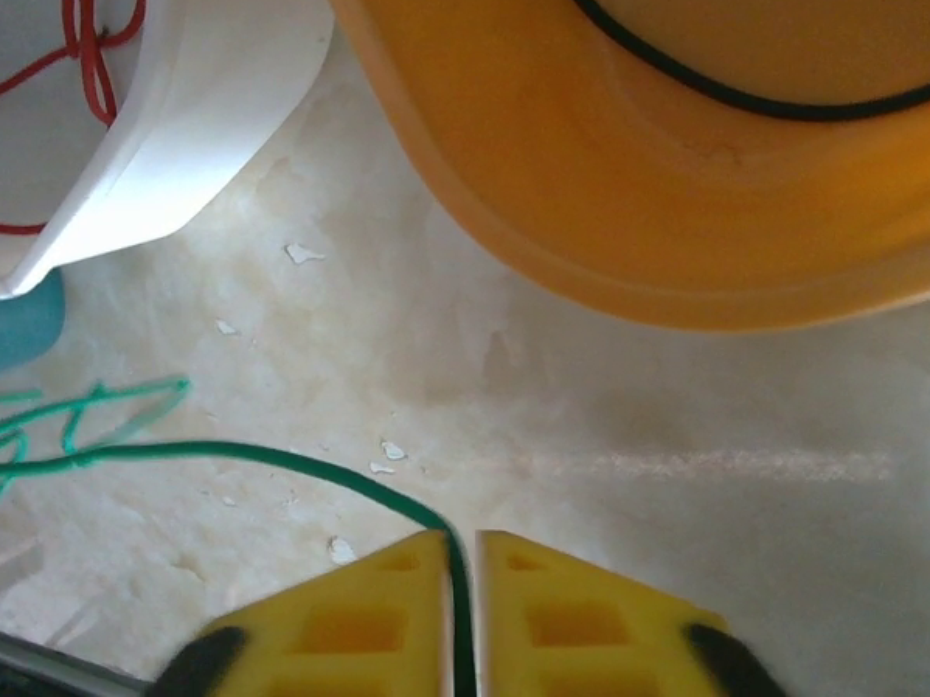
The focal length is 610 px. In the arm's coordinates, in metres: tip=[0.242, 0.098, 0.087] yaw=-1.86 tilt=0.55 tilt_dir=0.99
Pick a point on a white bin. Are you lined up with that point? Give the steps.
White bin: pixel (225, 56)
Where the gripper would land: (618, 392)
Gap right in the image ≈ -0.072 m
Gap up in the image ≈ 0.079 m
Image right, in the arm's axes = (cos(yaw), sin(yaw)) = (cos(-1.86), sin(-1.86)) = (-0.285, -0.958)
Image up, in the arm's axes = (-sin(yaw), cos(yaw)) = (0.958, -0.285)
Move = gap right · image right + gap up · image up = -0.072 · (-0.285, -0.958) + 0.079 · (0.958, -0.285) = (0.096, 0.046) m
Target = tip + move = (0.242, 0.098) + (0.096, 0.046) = (0.338, 0.144) m
Distance to move = √(0.096² + 0.046²) = 0.106 m
Lined up (within 0.02 m)? 0.106 ≥ 0.02, so no
